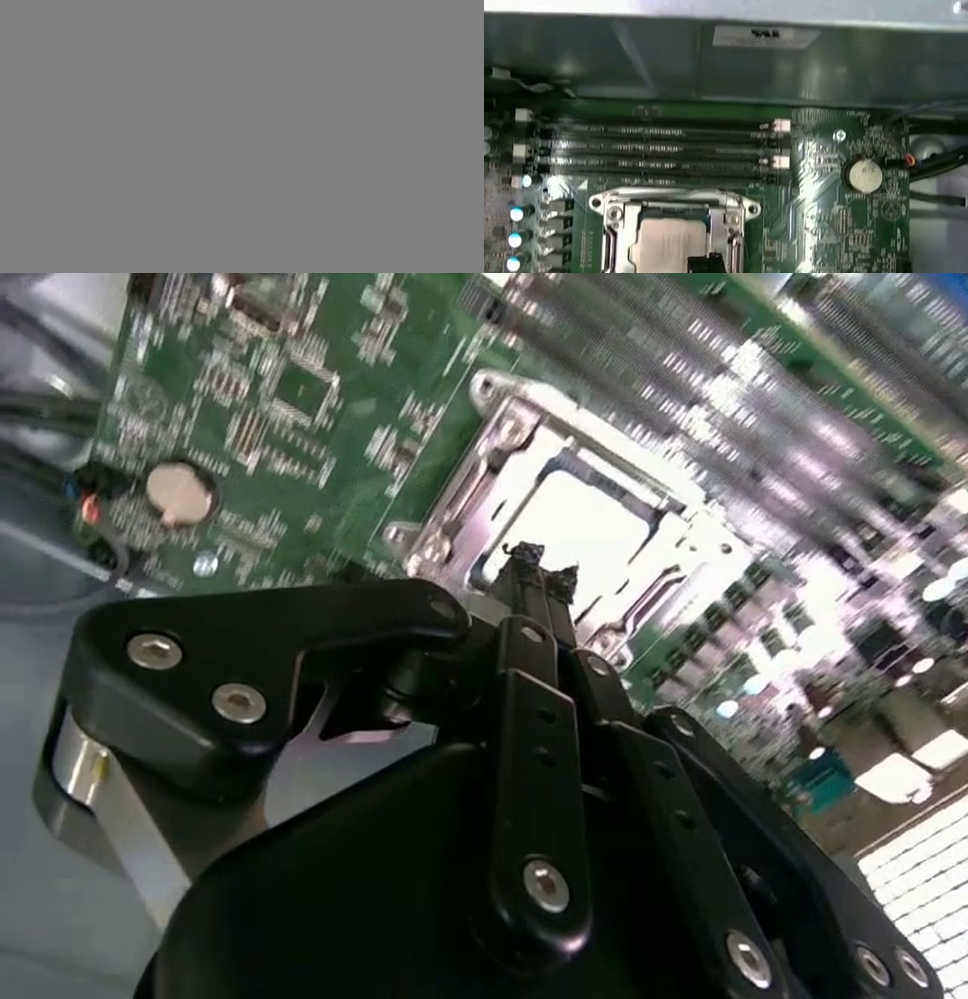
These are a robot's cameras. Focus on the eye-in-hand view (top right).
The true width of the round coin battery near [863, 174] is 23 mm.
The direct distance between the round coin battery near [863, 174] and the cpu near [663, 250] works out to 126 mm.
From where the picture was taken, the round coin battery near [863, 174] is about 205 mm away.
